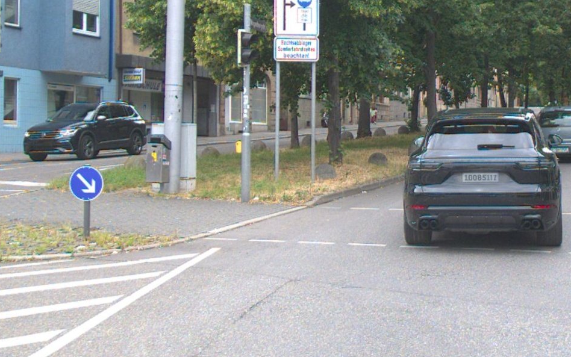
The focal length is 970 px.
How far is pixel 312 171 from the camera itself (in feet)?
72.4

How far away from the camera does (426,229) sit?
11.3 metres

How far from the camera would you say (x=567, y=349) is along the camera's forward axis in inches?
265

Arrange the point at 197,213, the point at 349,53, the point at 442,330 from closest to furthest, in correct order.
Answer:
1. the point at 442,330
2. the point at 197,213
3. the point at 349,53

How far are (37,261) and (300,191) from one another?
7200 mm

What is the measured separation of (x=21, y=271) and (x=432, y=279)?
437cm

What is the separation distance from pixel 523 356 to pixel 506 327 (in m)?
0.90

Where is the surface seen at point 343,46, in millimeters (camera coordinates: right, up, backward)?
(1257, 2774, -21352)

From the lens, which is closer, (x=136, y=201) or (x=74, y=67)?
(x=136, y=201)

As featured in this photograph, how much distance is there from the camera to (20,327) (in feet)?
24.8

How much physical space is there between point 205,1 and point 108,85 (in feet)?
64.9

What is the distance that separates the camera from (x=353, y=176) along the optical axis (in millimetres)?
21307

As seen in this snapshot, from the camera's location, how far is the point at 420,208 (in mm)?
11222

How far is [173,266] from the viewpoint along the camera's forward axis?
421 inches

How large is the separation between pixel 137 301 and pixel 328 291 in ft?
5.64

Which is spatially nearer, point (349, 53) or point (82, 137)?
point (349, 53)

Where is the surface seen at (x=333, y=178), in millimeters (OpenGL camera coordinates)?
(996, 3, -19912)

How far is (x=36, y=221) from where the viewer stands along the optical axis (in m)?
14.6

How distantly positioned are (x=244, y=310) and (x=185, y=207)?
8737 millimetres

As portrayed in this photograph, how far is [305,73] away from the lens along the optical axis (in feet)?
75.4

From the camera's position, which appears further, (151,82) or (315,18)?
(151,82)

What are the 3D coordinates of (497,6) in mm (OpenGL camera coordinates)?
(6146, 4781, -27702)

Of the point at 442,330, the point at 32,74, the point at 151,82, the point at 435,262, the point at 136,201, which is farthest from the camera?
the point at 151,82
